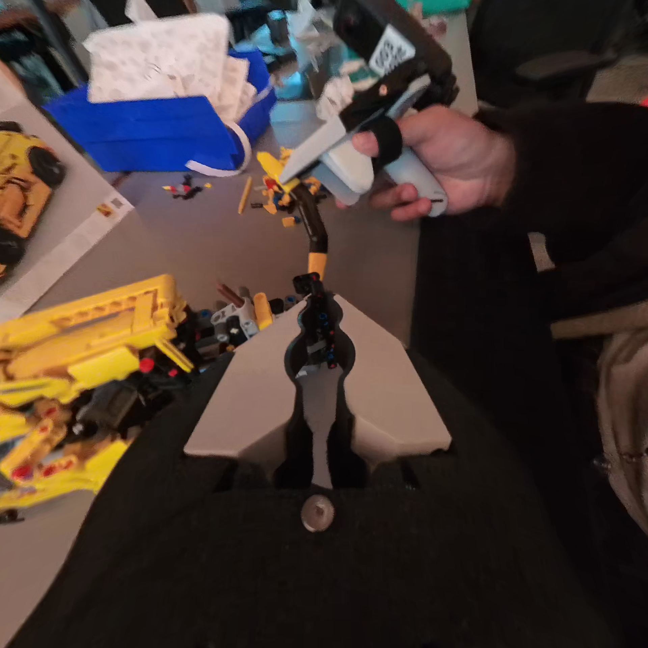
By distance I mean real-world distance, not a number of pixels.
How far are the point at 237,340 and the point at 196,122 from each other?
1.314 ft

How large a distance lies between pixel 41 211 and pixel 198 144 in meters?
0.22

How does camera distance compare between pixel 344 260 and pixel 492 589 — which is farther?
pixel 344 260

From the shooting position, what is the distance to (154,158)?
0.45 m

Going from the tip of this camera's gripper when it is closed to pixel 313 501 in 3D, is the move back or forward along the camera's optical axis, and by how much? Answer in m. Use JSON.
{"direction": "back", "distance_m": 0.101}

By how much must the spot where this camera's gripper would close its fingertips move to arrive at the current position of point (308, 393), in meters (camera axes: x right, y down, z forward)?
(-0.013, 0.070, 0.065)

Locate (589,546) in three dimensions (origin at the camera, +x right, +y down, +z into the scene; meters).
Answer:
(0.133, 0.112, 0.136)

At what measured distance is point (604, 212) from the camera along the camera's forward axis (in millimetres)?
229

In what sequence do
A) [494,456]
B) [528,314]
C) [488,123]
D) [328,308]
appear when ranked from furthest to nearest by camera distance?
[488,123] → [528,314] → [328,308] → [494,456]

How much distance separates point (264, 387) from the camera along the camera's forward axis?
0.264 feet

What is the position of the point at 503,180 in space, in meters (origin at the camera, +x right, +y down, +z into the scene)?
(0.159, -0.127, 0.242)

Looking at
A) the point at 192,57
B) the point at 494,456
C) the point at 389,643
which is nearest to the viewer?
the point at 389,643

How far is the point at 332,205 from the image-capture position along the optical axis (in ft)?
1.17

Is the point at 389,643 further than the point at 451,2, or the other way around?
the point at 451,2

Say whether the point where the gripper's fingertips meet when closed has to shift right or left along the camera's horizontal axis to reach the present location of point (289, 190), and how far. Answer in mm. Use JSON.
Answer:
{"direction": "left", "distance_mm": 29}

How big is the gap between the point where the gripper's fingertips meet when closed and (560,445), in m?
0.17

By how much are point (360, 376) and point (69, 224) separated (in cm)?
44.9

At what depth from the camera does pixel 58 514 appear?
0.622 feet

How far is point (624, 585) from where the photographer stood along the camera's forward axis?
158 millimetres

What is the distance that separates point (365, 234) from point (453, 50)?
0.71 metres

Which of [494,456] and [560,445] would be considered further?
[560,445]

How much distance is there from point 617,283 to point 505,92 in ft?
3.18

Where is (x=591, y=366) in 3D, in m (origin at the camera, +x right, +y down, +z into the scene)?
(0.236, 0.038, 0.241)

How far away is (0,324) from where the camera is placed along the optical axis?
127 millimetres

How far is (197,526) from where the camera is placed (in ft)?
0.16

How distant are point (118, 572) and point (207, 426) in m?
0.03

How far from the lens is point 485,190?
0.820ft
